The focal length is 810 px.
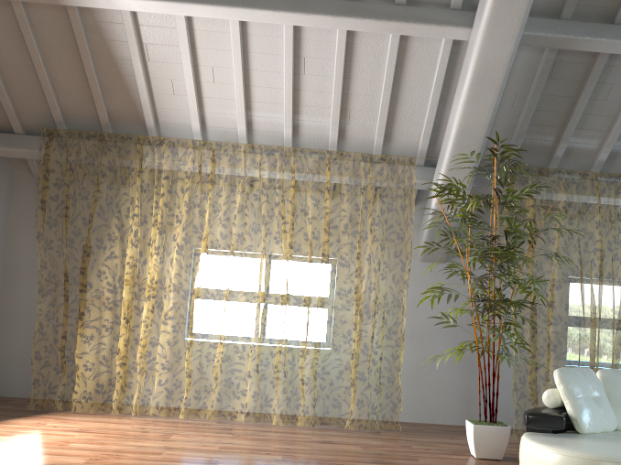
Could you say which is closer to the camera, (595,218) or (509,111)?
(509,111)

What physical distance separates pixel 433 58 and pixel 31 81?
3562 mm

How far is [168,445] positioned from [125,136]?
11.5 meters

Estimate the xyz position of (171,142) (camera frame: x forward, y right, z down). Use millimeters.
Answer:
(16285, -2731, -1785)

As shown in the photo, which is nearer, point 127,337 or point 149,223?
point 149,223

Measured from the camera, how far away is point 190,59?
6.89m

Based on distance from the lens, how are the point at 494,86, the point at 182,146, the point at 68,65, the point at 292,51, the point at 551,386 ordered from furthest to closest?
the point at 182,146, the point at 551,386, the point at 68,65, the point at 292,51, the point at 494,86

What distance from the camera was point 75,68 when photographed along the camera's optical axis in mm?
7194

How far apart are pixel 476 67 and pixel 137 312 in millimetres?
11161

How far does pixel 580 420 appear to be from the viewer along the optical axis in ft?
16.4

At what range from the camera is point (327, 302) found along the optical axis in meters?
14.5

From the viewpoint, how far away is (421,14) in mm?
6128

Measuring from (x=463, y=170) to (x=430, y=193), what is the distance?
2.56ft

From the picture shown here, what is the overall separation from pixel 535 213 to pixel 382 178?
2.69 m

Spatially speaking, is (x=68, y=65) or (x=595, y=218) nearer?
(x=68, y=65)

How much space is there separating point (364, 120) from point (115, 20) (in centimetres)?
232

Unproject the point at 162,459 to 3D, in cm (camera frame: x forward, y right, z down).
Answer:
(541, -97, 149)

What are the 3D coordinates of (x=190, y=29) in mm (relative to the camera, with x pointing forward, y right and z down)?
(6688, -968, -1652)

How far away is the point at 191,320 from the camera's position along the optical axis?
2269cm

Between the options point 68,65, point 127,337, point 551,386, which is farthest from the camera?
point 127,337

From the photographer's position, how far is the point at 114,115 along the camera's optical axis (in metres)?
7.70

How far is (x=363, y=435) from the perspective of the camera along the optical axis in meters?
7.11

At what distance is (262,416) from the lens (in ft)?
47.3
